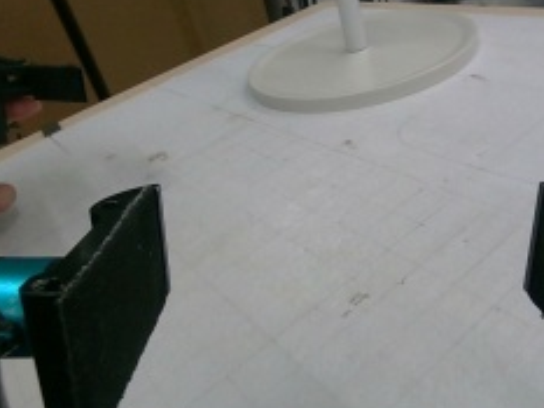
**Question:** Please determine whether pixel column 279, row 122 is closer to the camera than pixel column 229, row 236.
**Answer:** No.

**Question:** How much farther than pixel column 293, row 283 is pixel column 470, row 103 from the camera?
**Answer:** 0.097 meters.

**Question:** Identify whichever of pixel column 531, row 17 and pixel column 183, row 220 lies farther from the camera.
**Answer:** Pixel column 531, row 17.

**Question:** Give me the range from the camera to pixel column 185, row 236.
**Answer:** 0.302 meters.

